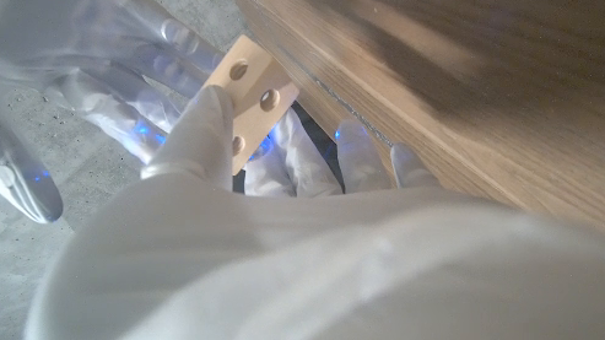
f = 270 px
- Okay, the spot at pixel (311, 14) versus the spot at pixel (594, 107): which one's closer to the camera?
- The spot at pixel (594, 107)
- Report the depth value at the spot at pixel (558, 163).
- Around 132 millimetres
- Guess how far the spot at pixel (52, 139) is from the lens.
- Around 685 millimetres
- Quick one: depth of the spot at pixel (325, 84)?
- Around 428 millimetres
- Please compute the straight-line distance between the spot at pixel (393, 103) and the spot at pixel (594, 107).
- Around 166 millimetres
- which one closer to camera, the spot at pixel (270, 95) or the spot at pixel (393, 103)?
- The spot at pixel (270, 95)
- What's the distance between the spot at pixel (558, 163) and the spot at pixel (270, 95)?
- Around 152 millimetres
